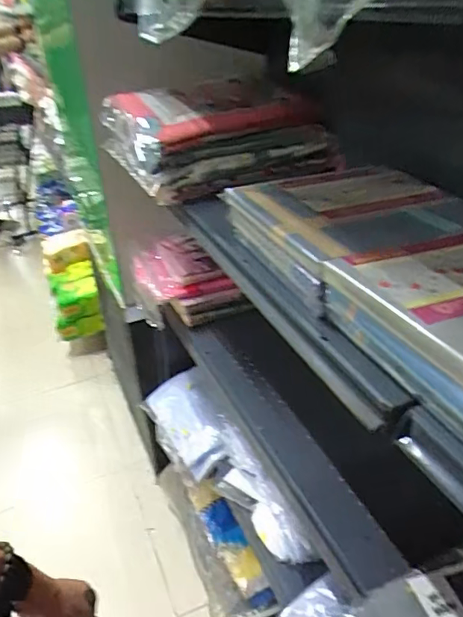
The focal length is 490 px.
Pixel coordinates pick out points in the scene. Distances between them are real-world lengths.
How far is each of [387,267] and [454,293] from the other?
70mm

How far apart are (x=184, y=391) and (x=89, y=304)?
1295 mm

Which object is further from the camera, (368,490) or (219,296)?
(219,296)

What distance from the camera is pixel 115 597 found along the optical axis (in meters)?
1.590

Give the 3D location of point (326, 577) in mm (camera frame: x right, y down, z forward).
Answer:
(181, 510, 931)

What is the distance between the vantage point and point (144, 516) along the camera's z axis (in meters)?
1.811

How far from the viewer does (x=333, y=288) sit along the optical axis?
1.728 feet

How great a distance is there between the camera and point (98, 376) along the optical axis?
2577 mm

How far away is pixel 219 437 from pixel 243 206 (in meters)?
0.731

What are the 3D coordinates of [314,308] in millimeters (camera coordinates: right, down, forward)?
(98, 0, 576)

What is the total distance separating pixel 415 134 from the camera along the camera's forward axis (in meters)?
1.078

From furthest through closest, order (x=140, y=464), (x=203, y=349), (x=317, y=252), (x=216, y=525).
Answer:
(x=140, y=464) → (x=216, y=525) → (x=203, y=349) → (x=317, y=252)

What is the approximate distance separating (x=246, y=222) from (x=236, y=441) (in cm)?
65.0

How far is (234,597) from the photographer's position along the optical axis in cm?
132.8

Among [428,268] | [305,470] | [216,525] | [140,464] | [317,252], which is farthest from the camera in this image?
[140,464]

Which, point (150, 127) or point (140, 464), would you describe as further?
point (140, 464)

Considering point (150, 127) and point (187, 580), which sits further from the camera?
point (187, 580)

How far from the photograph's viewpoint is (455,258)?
0.510 meters

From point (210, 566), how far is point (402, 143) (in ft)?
4.114

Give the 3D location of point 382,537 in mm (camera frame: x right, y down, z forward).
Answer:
(224, 339, 727)

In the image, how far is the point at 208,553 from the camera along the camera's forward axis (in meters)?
1.465

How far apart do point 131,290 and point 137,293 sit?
5.0cm

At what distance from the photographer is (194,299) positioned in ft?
3.824
